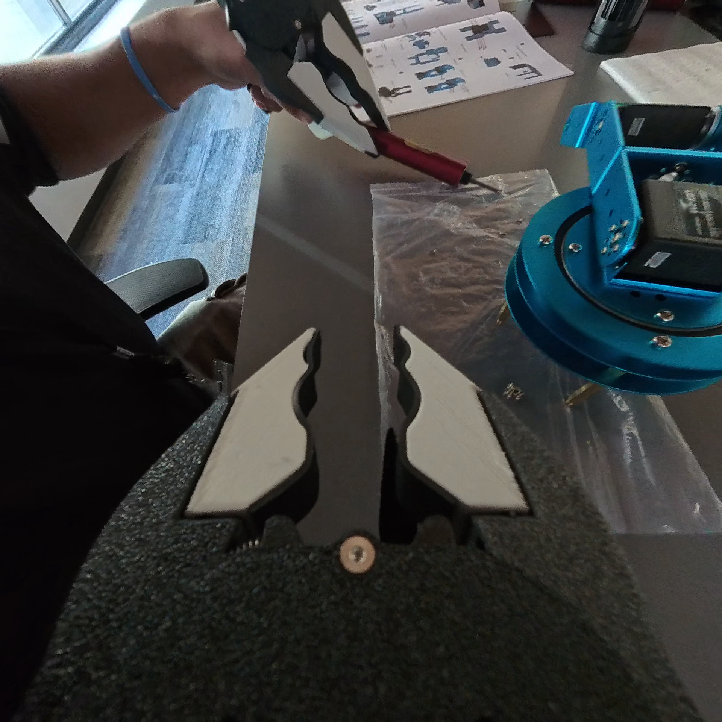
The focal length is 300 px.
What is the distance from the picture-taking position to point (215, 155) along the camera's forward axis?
1.764 m

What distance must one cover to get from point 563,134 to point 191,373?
463 mm

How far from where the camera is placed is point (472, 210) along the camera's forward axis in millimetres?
283

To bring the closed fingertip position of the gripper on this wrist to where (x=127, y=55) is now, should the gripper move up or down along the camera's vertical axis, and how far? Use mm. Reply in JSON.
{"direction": "up", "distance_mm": 274}

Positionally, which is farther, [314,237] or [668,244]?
[314,237]

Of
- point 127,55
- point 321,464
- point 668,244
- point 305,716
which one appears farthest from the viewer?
point 127,55

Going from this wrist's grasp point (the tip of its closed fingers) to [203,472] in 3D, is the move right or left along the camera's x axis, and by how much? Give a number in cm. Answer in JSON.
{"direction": "left", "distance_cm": 3.5}

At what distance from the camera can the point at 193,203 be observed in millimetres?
1577

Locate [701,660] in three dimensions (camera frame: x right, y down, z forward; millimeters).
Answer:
(155, 136, 138)

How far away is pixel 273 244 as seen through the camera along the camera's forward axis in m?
0.289

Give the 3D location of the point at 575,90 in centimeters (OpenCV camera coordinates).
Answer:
(25.6, -32.4, 36.2)

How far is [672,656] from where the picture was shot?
13.9cm

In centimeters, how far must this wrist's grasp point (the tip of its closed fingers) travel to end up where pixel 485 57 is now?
50.9

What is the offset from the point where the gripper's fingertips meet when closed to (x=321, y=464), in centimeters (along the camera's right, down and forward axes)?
(-2.4, 8.1, 4.0)

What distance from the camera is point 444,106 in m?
0.372

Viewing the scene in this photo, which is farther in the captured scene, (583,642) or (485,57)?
(485,57)

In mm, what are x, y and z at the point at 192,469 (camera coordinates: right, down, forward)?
(-39, 25, 70)

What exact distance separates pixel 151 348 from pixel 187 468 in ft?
0.966

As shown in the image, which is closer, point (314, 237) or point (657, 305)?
point (657, 305)

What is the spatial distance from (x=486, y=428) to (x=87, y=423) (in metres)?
0.255

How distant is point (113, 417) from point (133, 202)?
1971mm

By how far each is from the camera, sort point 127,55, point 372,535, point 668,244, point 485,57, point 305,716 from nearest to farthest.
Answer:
point 305,716
point 668,244
point 372,535
point 127,55
point 485,57

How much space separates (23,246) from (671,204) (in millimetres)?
387

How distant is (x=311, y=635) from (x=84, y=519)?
22.1cm

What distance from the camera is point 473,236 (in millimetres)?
269

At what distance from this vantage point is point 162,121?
2007mm

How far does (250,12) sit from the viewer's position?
23.4 cm
